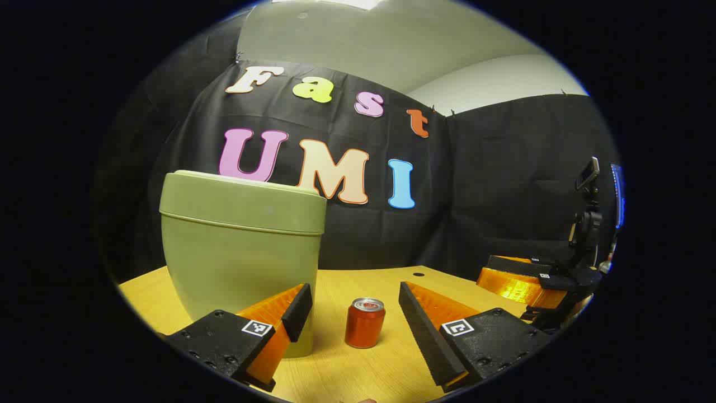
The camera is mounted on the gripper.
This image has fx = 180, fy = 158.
Is point (439,198) nearer than 1900 millimeters to the camera or not?

yes

What's the distance from my viewpoint to point (448,156)? No need to be exact. Answer in a sentence.

It's about 1029 millimeters away.

Which of these is closer to the viewer: point (397,85) or point (323,204)? Answer in a sentence.

It looks like point (323,204) is nearer.

How far into the scene is point (481,151), counting from the camera? No need to be exact. Answer in a sentence.

The depth is 846 millimeters.

Point (323,204) to point (448,156), how far? No need to be exact. Answer in a sentence.

My estimate is 1120 millimeters.

